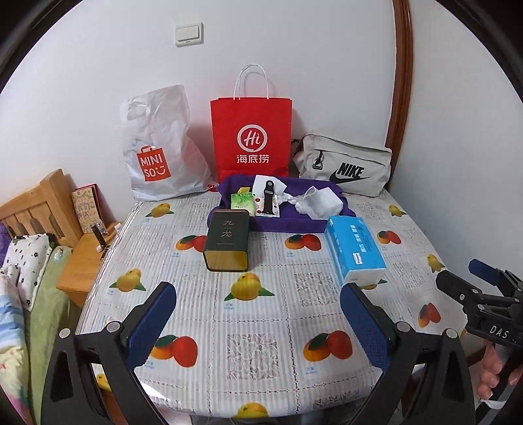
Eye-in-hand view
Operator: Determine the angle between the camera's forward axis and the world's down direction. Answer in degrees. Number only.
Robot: 54
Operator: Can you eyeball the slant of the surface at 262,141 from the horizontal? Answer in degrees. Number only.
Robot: 90
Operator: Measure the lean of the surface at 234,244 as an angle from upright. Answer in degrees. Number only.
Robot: 86
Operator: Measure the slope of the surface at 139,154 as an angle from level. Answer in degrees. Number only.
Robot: 86
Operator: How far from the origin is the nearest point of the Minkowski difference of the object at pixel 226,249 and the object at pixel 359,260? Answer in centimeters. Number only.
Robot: 17.0
